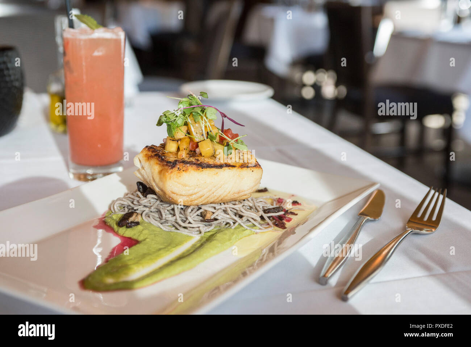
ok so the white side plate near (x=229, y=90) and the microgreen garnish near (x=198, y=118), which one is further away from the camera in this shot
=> white side plate
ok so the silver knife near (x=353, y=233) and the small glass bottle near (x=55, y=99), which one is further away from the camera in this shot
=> small glass bottle
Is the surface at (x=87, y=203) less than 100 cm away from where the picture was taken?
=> Yes
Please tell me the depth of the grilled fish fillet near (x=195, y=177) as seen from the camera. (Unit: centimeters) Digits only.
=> 57.9
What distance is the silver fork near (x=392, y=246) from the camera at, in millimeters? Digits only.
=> 533
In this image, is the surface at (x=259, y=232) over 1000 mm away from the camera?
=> No
